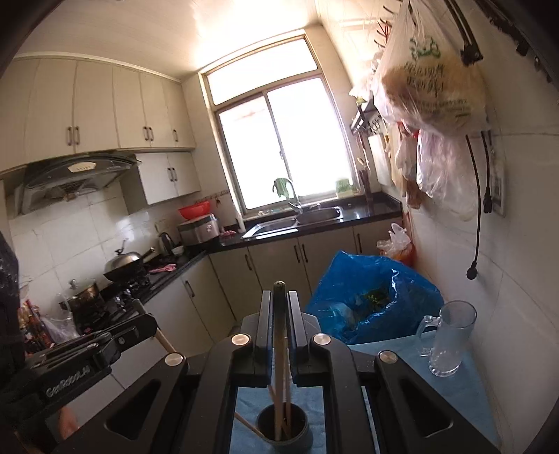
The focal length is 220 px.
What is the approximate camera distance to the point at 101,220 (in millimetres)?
1212

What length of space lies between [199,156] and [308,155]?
107.7cm

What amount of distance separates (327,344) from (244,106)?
220.7cm

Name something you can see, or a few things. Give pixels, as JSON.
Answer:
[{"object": "cloth", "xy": [454, 384]}, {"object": "chopstick", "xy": [279, 366]}]

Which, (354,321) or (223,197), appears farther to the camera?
(223,197)

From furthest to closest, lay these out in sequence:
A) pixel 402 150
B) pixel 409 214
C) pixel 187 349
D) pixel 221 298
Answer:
pixel 221 298 > pixel 187 349 > pixel 409 214 > pixel 402 150

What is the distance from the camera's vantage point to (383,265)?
0.677 m

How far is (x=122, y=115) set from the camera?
3.399ft

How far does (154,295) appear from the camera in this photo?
1067 millimetres

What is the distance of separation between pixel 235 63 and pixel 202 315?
2396mm

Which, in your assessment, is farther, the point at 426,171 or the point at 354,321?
the point at 354,321

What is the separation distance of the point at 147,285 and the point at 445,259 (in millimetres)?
1555

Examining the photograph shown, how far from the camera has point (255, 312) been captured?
5.674 feet

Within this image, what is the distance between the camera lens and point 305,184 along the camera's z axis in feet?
6.232

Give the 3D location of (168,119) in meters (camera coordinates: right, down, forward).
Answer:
(-0.967, -1.102, 1.531)

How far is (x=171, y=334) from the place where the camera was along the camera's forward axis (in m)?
1.115

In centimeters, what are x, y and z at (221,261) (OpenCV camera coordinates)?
(-42.4, 15.3, 163.0)

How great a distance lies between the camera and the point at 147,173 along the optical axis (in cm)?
138.9
